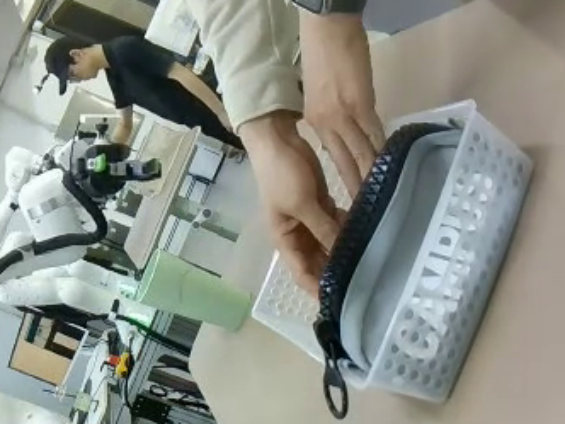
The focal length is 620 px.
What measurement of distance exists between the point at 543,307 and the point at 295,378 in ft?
1.141

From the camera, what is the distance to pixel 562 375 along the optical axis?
0.330m

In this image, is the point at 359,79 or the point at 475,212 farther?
the point at 359,79

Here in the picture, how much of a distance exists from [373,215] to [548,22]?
22.3cm

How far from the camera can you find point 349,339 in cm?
41.7

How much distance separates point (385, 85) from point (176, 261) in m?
0.424

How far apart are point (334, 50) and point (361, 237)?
0.155 m

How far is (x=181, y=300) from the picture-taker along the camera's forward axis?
2.970 feet

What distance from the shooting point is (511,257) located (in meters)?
0.418

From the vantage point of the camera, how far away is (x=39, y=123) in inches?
204.72

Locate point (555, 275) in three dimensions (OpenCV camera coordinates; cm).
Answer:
(17.6, 3.5, 36.8)

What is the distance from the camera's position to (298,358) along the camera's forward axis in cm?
66.8

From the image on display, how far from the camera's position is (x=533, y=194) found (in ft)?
1.377

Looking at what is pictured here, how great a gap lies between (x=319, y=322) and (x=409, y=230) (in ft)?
0.306

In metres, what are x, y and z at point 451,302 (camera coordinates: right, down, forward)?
(0.118, 0.060, 0.414)

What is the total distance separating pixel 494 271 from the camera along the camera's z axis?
0.423 meters

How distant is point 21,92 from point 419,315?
548.1 cm

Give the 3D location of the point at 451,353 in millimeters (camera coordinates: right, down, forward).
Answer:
(121, 96, 416)

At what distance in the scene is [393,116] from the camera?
2.193ft
